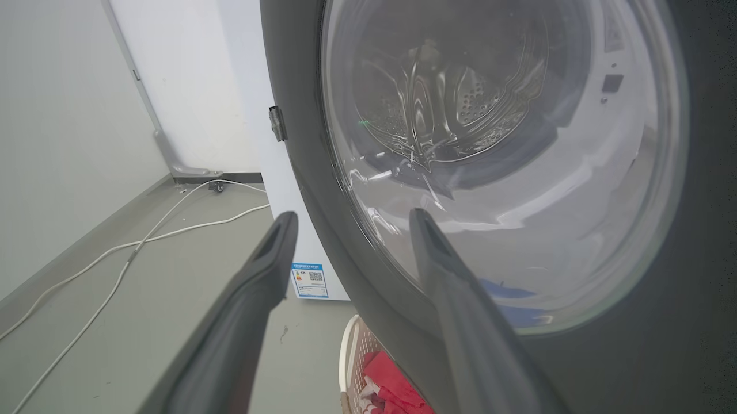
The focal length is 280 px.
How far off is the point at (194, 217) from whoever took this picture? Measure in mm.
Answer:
Roughly 1008 mm
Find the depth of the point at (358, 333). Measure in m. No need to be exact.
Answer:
Roughly 0.46 m
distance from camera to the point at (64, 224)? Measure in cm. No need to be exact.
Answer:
Roughly 77 cm
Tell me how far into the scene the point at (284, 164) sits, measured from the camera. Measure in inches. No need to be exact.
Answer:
Roughly 18 in
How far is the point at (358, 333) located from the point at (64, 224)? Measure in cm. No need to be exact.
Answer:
Roughly 93 cm
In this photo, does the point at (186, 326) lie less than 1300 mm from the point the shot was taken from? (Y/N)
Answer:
Y
